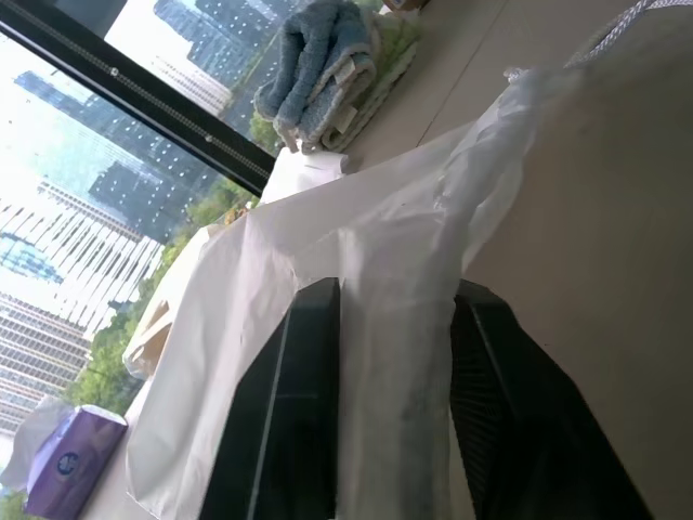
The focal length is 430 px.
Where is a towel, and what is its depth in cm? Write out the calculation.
Pixel: (326, 62)
Endpoints: (280, 39), (351, 102)
Size in pixels = √((351 - 280)² + (102 - 39)²) = 95 px
True size ≈ 8.9 cm
Depth = focal length · true size / size in pixels = 430 · 8.9 / 95 = 40.3 cm
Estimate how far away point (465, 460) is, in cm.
7.0
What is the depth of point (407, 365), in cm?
7.2
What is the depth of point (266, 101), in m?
0.444
